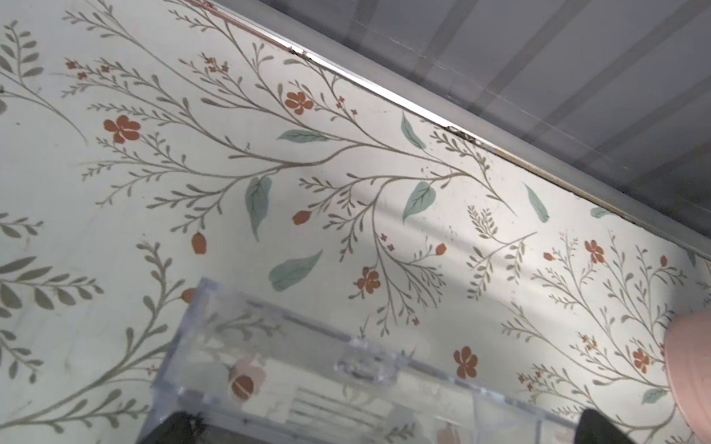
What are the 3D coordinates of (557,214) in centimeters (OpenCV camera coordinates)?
(15.3, -0.5, 28.0)

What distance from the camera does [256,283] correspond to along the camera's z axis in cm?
19.3

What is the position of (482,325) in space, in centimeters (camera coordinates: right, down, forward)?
(7.7, 5.8, 22.7)

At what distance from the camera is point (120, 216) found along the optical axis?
0.184m

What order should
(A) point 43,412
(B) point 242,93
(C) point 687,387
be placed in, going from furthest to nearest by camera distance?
(C) point 687,387 > (B) point 242,93 > (A) point 43,412

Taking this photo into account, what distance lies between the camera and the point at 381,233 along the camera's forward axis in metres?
0.225

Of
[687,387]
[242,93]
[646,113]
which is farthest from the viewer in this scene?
[646,113]

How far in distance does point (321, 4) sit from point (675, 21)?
8.87 inches

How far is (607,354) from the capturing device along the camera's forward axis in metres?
0.251

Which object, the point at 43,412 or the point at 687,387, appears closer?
the point at 43,412

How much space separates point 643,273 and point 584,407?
127 millimetres

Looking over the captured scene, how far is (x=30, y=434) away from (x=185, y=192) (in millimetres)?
104

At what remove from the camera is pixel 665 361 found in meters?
0.266

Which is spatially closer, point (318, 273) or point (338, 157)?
point (318, 273)

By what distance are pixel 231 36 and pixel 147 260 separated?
135mm

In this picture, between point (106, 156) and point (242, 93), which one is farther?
point (242, 93)

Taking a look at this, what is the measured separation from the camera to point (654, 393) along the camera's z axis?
0.253m

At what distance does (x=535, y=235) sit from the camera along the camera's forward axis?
0.265 metres

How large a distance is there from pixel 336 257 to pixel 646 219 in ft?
1.016

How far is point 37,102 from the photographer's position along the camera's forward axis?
18.9cm

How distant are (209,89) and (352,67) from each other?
108 millimetres

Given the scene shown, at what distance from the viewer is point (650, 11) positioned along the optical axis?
0.216 meters

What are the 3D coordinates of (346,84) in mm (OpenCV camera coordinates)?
(-5, -86, 254)
